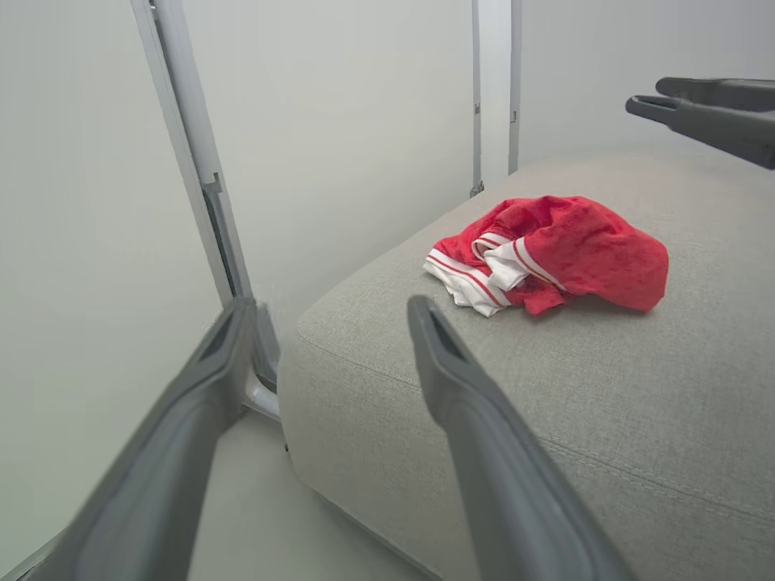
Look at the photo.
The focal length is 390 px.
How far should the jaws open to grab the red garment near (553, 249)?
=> The red garment near (553, 249): about 11 centimeters.
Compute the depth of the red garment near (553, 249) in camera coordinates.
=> Around 35 centimeters.
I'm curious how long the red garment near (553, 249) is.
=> close to 24 centimeters
